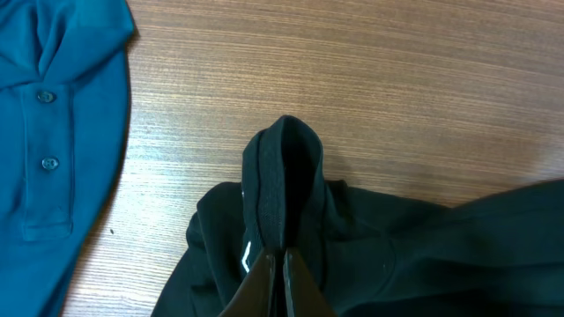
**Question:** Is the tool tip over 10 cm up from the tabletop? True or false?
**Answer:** True.

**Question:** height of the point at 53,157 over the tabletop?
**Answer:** 1.7 cm.

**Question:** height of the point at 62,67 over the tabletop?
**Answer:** 1.8 cm.

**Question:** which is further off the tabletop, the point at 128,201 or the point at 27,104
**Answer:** The point at 27,104.

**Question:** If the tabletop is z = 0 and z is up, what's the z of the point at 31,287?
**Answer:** 2.0 cm.

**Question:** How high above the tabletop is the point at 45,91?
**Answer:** 2.1 cm.

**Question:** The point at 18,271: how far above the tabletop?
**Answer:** 1.9 cm.

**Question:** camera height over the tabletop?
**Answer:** 28.0 cm.

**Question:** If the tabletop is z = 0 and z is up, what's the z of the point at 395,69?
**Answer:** 0.0 cm.

